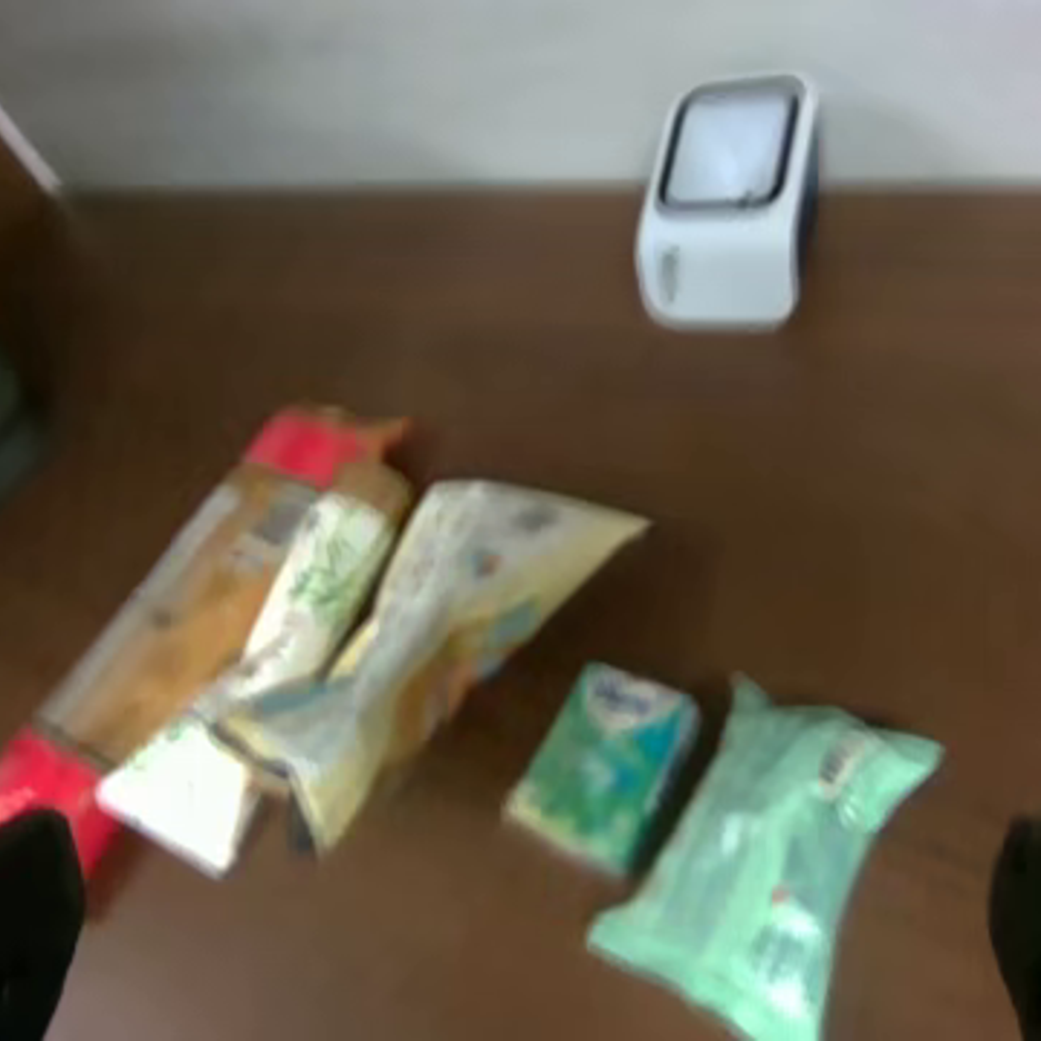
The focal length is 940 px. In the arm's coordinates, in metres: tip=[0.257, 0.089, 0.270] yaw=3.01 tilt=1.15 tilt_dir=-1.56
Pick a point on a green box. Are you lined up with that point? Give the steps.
Green box: pixel (608, 764)
Going straight down, the gripper lands: below the picture
Error right in the picture ≈ -0.049 m
Error up in the picture ≈ 0.132 m
Picture right, in the arm's axes = (cos(yaw), sin(yaw)) = (cos(3.01), sin(3.01)) = (-0.991, 0.131)
Picture up, in the arm's axes = (-sin(yaw), cos(yaw)) = (-0.131, -0.991)
Move = error right × picture right + error up × picture up = -0.049 × (-0.991, 0.131) + 0.132 × (-0.131, -0.991) = (0.031, -0.137) m
Goal = tip + move = (0.257, 0.089) + (0.031, -0.137) = (0.288, -0.048) m
Distance to move = √(0.031² + (-0.137)²) = 0.140 m
Lined up (within 0.02 m)? 0.140 ≥ 0.02, so no
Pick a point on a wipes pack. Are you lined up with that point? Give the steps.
Wipes pack: pixel (770, 857)
Going straight down, the gripper lands: below the picture
Error right in the picture ≈ 0.010 m
Error up in the picture ≈ 0.085 m
Picture right, in the arm's axes = (cos(yaw), sin(yaw)) = (cos(3.01), sin(3.01)) = (-0.991, 0.131)
Picture up, in the arm's axes = (-sin(yaw), cos(yaw)) = (-0.131, -0.991)
Move = error right × picture right + error up × picture up = 0.010 × (-0.991, 0.131) + 0.085 × (-0.131, -0.991) = (-0.021, -0.083) m
Goal = tip + move = (0.257, 0.089) + (-0.021, -0.083) = (0.236, 0.006) m
Distance to move = √((-0.021)² + (-0.083)²) = 0.086 m
Lined up (within 0.02 m)? 0.086 ≥ 0.02, so no
